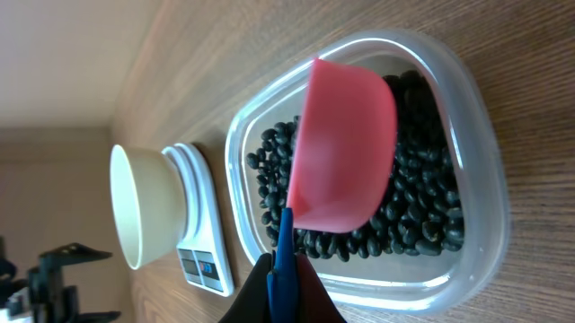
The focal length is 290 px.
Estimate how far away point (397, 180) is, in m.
0.16
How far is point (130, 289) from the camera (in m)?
1.03
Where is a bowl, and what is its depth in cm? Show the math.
Pixel: (148, 198)
Endpoints: (140, 148), (157, 257)
Size in pixels = sqrt((157 - 140)^2 + (257 - 148)^2) = 110 px
Physical size ≈ 13.8 cm
Depth = focal length * physical size / size in pixels = 290 * 13.8 / 110 = 36.4 cm
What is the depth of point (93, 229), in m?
0.99
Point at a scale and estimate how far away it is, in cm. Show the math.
Pixel: (200, 247)
Endpoints: (180, 143), (209, 290)
Size in pixels = sqrt((209 - 180)^2 + (290 - 143)^2) = 150 px
Physical size ≈ 21.4 cm
Depth = focal length * physical size / size in pixels = 290 * 21.4 / 150 = 41.4 cm
